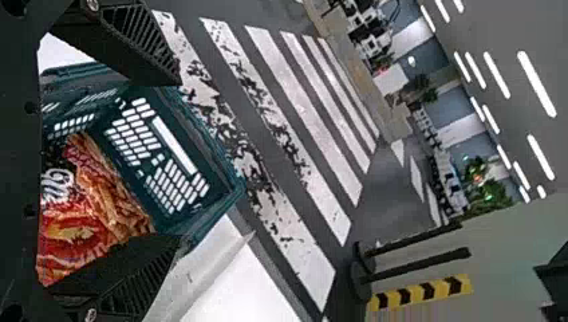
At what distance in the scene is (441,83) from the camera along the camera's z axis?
12294mm

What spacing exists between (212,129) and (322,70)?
3208 millimetres

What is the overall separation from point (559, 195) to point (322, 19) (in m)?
4.917

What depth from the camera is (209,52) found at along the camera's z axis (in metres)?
2.198

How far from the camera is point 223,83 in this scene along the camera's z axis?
2.166 metres

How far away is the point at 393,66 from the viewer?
7.859m

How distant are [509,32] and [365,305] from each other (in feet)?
17.035

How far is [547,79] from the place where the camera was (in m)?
4.422

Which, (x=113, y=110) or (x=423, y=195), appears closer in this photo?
(x=113, y=110)

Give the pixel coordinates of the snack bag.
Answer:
(87, 218)

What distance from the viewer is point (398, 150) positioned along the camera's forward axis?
6.904 metres

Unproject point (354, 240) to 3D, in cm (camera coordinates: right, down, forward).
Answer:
(66.4, 76.7, 274.4)

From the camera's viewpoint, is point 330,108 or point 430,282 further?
point 330,108

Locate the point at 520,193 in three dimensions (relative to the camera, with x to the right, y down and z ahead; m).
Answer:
(8.814, 1.276, 10.733)

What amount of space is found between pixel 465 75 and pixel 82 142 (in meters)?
12.856

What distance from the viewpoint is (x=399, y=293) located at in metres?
2.309

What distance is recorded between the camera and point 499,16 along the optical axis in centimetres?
491.9

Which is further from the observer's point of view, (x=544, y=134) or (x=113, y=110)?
(x=544, y=134)
